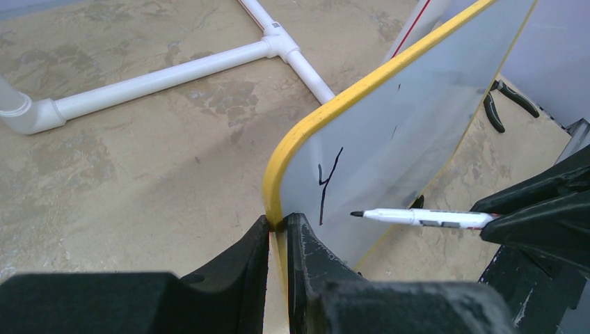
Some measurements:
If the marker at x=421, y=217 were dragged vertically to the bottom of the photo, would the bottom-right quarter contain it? yes
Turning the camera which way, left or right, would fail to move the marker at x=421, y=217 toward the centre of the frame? left
